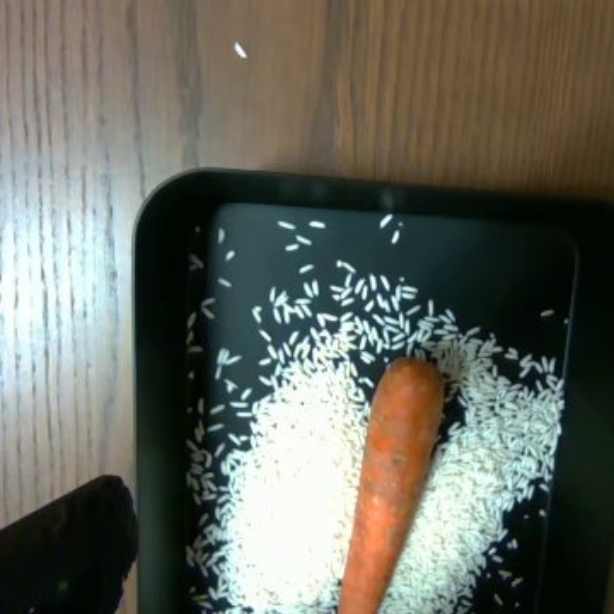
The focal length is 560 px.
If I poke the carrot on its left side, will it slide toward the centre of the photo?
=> no
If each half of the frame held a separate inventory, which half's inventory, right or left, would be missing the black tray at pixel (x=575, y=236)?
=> left
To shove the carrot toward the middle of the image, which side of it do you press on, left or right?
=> right
